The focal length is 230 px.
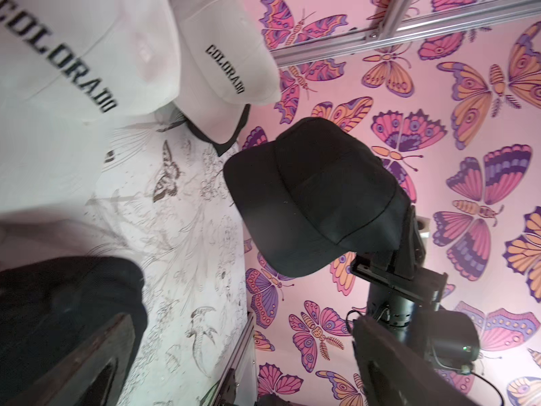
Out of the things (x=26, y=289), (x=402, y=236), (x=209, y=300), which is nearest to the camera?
(x=26, y=289)

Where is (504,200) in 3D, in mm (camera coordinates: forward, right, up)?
(609, 549, 7)

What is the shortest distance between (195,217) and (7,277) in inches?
11.36

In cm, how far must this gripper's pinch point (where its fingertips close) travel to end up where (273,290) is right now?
66.4

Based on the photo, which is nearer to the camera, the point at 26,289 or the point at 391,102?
the point at 26,289

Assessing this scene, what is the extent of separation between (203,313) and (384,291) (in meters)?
0.30

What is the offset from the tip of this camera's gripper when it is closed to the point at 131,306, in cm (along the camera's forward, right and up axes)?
(6.3, -9.2, -2.3)

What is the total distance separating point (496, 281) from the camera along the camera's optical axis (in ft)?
2.04

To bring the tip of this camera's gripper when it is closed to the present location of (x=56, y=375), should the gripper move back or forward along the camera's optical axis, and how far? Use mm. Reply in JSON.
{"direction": "back", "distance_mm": 40}

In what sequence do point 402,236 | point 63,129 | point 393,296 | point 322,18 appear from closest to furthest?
point 63,129 < point 402,236 < point 393,296 < point 322,18

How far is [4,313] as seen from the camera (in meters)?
0.09

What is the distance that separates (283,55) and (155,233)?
0.58m

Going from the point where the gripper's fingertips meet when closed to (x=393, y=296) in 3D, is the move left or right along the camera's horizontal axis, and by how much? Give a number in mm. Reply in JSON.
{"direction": "right", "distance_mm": 170}

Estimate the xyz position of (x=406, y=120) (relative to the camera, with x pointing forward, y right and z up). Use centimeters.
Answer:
(63.1, 34.8, 20.1)

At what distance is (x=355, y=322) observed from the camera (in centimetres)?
10.5

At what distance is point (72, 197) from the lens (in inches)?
7.00

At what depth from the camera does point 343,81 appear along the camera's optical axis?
64.9 cm

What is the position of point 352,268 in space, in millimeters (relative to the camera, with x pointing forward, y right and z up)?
(346, 116, -88)

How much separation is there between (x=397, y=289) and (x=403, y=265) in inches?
1.28

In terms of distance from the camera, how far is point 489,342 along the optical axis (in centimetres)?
63.3

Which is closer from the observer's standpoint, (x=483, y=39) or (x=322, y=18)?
(x=322, y=18)

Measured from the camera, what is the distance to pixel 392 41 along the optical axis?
0.59 metres

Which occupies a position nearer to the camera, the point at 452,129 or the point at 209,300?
the point at 209,300

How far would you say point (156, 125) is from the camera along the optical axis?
11.51 inches

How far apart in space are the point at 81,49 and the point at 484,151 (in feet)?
2.59

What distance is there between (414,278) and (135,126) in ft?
1.24

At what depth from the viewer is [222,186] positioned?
20.16 inches
